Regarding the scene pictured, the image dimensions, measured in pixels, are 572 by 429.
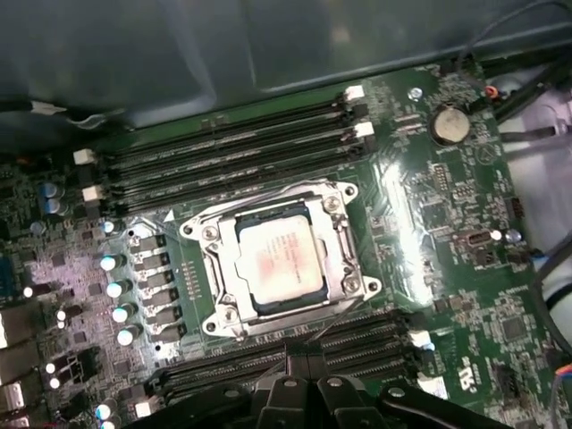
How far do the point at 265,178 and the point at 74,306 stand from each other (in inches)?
5.00

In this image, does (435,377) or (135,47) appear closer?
(135,47)

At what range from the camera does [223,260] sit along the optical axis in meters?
0.195

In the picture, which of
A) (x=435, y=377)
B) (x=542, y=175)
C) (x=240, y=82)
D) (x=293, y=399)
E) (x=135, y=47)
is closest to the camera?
(x=293, y=399)

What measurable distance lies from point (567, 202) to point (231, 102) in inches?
8.52

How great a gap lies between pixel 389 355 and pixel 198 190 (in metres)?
0.140

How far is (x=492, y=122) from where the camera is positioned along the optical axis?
0.208m

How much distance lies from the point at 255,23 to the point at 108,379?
196mm

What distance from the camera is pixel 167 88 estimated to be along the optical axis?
17.2 cm

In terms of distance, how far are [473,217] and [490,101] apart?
65mm

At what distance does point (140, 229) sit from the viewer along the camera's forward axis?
19.9 centimetres

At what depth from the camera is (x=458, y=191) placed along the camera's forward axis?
0.206 meters

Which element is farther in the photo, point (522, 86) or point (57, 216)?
point (522, 86)

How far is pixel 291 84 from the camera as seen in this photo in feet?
0.647

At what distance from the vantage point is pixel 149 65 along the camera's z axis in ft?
0.487

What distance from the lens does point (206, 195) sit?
0.200 metres

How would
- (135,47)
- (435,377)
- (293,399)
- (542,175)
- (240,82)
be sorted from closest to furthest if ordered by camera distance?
(293,399) → (135,47) → (240,82) → (435,377) → (542,175)

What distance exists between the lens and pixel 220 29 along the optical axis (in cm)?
13.2

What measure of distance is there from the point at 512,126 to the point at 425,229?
94mm

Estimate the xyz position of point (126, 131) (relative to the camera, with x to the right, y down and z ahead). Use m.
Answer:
(-0.090, -0.049, 0.201)

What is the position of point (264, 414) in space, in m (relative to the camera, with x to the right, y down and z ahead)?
(-0.005, 0.050, 0.089)

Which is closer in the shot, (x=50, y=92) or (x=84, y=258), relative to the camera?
(x=50, y=92)

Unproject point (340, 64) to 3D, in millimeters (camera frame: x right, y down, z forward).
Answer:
(30, -81, 187)
